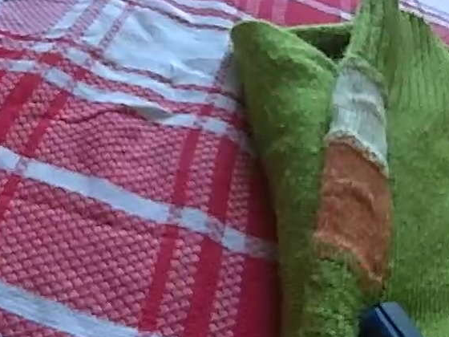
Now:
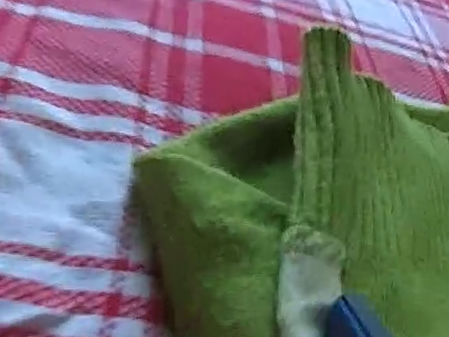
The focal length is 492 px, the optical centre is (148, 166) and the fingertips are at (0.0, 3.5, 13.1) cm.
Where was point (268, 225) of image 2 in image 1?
[325, 68]
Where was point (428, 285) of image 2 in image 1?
out of view
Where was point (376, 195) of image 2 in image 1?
[412, 77]
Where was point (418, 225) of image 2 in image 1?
out of view
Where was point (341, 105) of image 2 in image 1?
[391, 4]
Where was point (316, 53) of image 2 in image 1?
out of view
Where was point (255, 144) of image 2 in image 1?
[322, 44]
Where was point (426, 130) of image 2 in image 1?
out of view
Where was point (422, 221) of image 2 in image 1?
out of view
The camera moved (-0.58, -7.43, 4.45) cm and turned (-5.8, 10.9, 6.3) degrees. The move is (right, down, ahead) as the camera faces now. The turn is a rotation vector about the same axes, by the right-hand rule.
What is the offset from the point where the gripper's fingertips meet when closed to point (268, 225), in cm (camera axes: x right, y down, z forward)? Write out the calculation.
In image 1: (325, 68)
Lens distortion: significant, but it mostly cancels in the depth
Corrected for the turn = (325, 68) rotated by (5.8, -10.9, -6.3) degrees = (214, 7)
Parallax in y = 7 − 225 = -218 px
Pixels from centre = 7 − 166 = -159 px
Depth = (focal length × move down − pixels from centre × move ahead) ÷ parallax = (492 × (-7.43) − (-159) × 4.45) ÷ (-218) = (-3655.56 − (-707.55)) ÷ (-218) = -2948.01 ÷ (-218) = 13.5 cm
Right of the camera = (x − centre x) × depth ÷ focal length = (268 − 148) × 13.5 ÷ 492 = 3.3 cm
Down from the camera = (y − centre y) × depth ÷ focal length = (225 − 166) × 13.5 ÷ 492 = 1.6 cm
From the fingertips = (right, down, depth) − fingertips = (3.3, 1.6, 13.5) − (0.0, 3.5, 13.1) = (3.3, -1.9, 0.4) cm
Is that point where the fingertips would close? maybe
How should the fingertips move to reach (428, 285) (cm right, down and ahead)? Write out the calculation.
In image 1: out of view, so can't triangulate
Depth ≈ 13.6 cm
Right of the camera ≈ 9.0 cm
Down from the camera ≈ 3.8 cm
From the fingertips = (right, down, depth) − fingertips = (9.0, 3.8, 13.6) − (0.0, 3.5, 13.1) = (9.0, 0.3, 0.5) cm
Is that point where the fingertips would close? no
